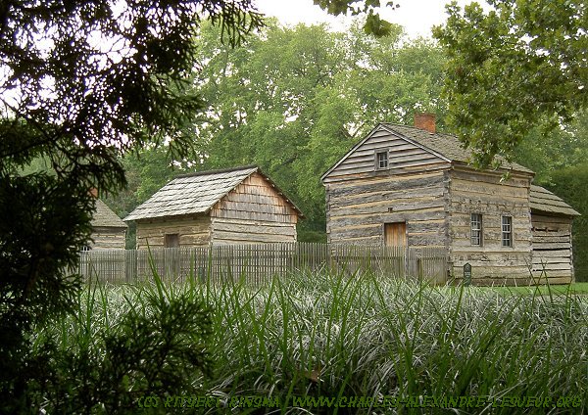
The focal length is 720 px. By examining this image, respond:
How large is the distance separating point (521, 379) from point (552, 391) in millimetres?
255

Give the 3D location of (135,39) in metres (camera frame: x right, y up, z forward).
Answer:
(-0.73, 0.77, 3.30)

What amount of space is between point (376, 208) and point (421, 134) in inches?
135

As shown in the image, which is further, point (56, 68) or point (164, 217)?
point (164, 217)

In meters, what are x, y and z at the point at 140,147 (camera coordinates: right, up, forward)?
(-0.73, 0.29, 3.45)

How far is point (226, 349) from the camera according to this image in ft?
15.2

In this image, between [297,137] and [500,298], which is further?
[297,137]

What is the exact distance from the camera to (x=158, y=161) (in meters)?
48.2

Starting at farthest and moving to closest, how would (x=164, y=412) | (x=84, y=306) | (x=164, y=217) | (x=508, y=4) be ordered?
(x=164, y=217)
(x=508, y=4)
(x=84, y=306)
(x=164, y=412)

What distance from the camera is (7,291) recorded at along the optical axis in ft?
9.57

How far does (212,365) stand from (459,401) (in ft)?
4.95

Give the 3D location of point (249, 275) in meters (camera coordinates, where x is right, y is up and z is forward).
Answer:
(-1.16, -1.78, 18.77)

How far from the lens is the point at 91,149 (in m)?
3.24

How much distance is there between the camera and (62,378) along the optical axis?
3.07m

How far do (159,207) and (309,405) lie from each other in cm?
2691

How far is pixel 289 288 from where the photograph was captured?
24.6 feet

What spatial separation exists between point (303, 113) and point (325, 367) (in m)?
45.7

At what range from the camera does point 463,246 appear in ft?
82.6

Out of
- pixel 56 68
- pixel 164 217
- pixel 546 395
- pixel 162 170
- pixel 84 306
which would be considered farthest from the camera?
pixel 162 170

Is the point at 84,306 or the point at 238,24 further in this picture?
the point at 84,306

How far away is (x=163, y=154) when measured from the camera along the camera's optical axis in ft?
156

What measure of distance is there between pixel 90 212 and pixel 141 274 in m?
19.6

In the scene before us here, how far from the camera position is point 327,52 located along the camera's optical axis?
5188 cm
